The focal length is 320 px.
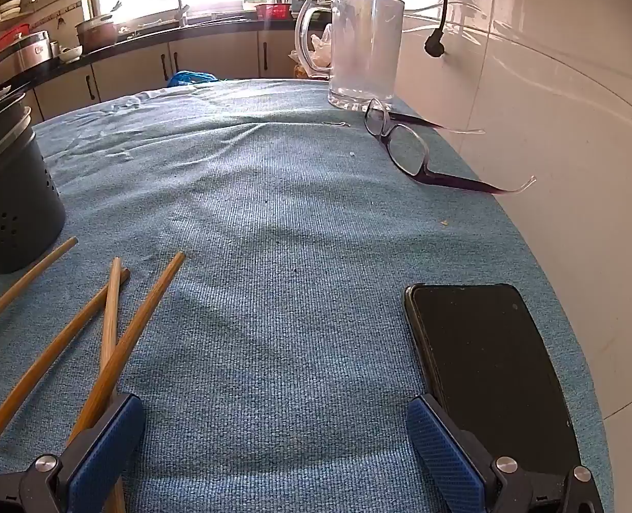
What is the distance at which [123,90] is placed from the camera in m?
1.078

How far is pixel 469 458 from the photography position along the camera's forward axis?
0.217 ft

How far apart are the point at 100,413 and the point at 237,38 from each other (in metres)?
1.381

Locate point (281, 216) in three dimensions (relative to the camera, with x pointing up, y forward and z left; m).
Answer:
(0.023, 0.184, 0.020)

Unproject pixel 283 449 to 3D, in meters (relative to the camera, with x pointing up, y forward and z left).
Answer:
(-0.067, 0.094, 0.010)

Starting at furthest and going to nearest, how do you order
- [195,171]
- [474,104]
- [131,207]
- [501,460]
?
[474,104], [195,171], [131,207], [501,460]

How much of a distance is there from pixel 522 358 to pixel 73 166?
37.3 centimetres

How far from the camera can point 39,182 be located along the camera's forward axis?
0.452 ft

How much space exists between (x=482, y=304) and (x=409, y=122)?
10.09 inches

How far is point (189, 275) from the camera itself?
14.6 centimetres

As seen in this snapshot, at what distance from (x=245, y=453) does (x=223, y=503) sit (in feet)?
0.066

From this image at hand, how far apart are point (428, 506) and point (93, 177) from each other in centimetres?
30.9

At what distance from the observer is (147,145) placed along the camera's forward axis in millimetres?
250

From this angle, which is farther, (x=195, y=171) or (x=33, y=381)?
(x=195, y=171)

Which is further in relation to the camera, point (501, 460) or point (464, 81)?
point (464, 81)

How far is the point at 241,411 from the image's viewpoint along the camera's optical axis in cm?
10.3

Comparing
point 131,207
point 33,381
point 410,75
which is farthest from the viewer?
point 410,75

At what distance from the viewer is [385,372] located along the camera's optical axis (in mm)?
120

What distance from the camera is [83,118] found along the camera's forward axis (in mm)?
341

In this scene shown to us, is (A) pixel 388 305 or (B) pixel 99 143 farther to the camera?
(B) pixel 99 143

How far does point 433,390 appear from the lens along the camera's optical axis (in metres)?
0.110

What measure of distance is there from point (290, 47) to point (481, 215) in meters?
1.244

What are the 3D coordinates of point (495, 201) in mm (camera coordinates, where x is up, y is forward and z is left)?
(51, 231, -151)
